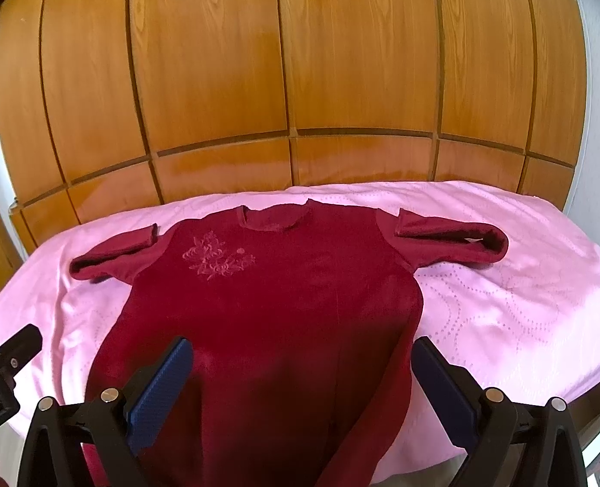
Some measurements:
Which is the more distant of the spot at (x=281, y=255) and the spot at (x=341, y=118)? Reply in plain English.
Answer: The spot at (x=341, y=118) is deeper.
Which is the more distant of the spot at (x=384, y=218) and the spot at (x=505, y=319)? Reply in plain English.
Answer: The spot at (x=384, y=218) is deeper.
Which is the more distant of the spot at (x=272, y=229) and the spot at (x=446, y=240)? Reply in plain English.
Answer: The spot at (x=272, y=229) is deeper.
